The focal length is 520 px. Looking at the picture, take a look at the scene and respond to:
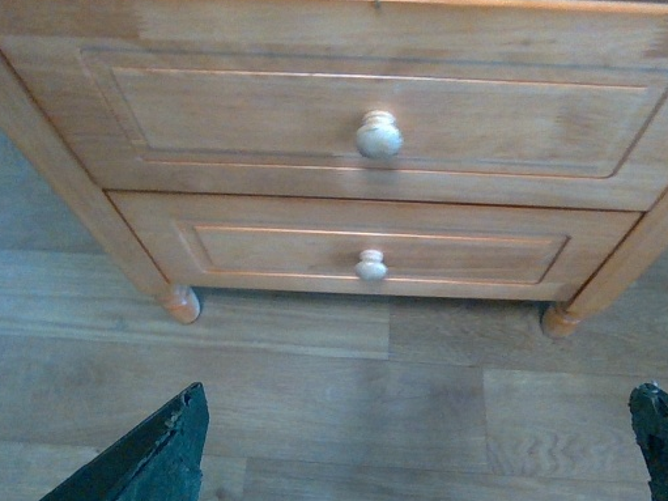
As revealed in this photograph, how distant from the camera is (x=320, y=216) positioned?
14.89 inches

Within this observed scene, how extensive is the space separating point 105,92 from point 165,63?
0.044 meters

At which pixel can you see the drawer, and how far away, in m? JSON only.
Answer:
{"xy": [251, 117], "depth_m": 0.296}

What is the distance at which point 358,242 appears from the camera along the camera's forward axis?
0.404 m

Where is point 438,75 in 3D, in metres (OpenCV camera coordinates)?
(0.052, -0.087, 0.259)

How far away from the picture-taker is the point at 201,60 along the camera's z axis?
0.267 metres

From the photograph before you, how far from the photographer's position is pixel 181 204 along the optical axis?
38.0 centimetres

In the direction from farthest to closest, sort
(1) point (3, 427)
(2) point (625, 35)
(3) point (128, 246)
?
1. (1) point (3, 427)
2. (3) point (128, 246)
3. (2) point (625, 35)

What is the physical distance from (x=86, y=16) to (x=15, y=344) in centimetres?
46.9

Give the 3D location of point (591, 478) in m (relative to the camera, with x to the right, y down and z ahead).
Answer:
(0.255, 0.225, 0.485)

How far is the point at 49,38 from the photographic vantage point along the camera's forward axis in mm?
265

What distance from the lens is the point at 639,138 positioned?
0.281 meters

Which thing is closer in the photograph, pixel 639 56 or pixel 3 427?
pixel 639 56

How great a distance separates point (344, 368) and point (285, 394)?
68 mm

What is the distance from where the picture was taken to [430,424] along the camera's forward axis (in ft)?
1.713

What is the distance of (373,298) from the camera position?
597mm

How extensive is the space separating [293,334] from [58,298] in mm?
281

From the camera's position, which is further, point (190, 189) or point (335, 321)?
point (335, 321)
